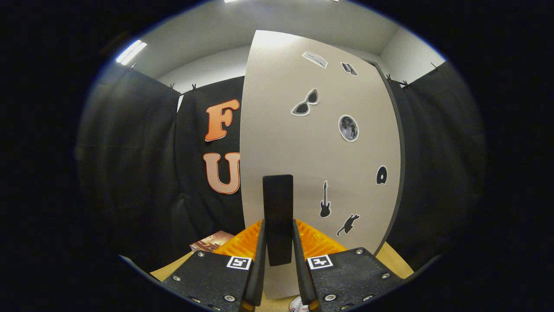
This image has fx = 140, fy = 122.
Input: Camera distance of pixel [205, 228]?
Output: 88.2 cm
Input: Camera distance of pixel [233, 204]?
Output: 87.2 cm
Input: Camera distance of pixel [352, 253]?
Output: 6.1 cm
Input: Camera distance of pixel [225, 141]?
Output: 87.7 cm
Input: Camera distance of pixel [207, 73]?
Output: 103.7 cm
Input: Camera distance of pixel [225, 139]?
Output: 87.6 cm
